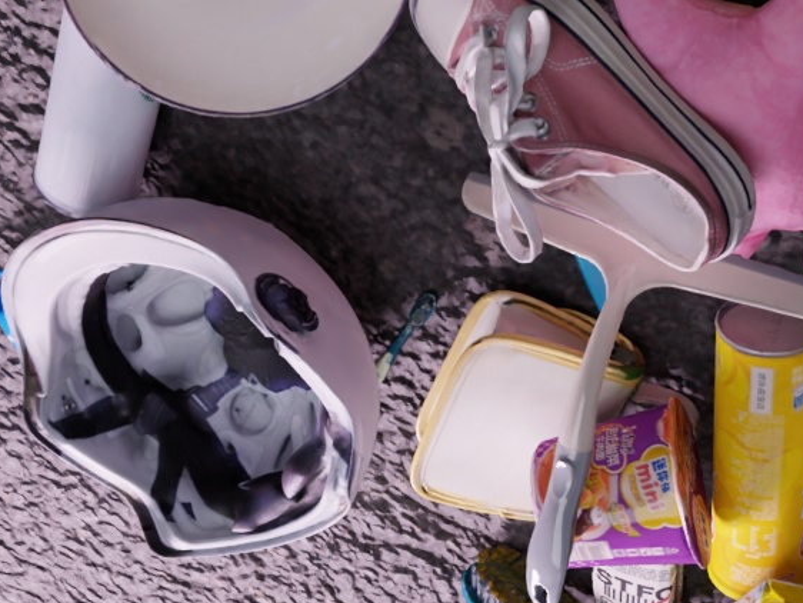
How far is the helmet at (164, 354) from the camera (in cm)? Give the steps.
Edge pixels: (23, 375), (378, 377)
Physical size ~ 23.5 cm
Size in the image = sqrt((378 - 23)**2 + (377 - 375)**2) = 355 px
Focal length ~ 1310 px
Distance = focal length * physical size / size in the image = 1310 * 23.5 / 355 = 86.7 cm
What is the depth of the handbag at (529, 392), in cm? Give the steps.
Edge pixels: (573, 309), (474, 511)
Physical size ~ 15.4 cm
Size in the image = sqrt((573 - 474)**2 + (511 - 309)**2) = 225 px
Distance = focal length * physical size / size in the image = 1310 * 15.4 / 225 = 89.7 cm
